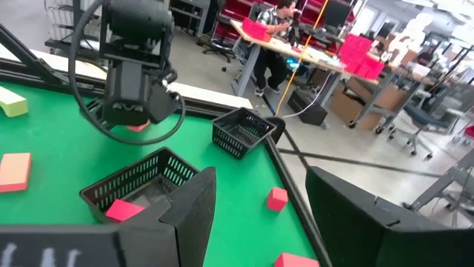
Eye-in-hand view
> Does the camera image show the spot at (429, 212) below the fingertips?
Yes
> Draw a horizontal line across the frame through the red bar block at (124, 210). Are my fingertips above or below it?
Above
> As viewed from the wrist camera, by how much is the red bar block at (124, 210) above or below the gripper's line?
Down by 6.3 inches
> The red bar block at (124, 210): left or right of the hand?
Left
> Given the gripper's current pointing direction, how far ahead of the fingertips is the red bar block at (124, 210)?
Approx. 7.0 inches
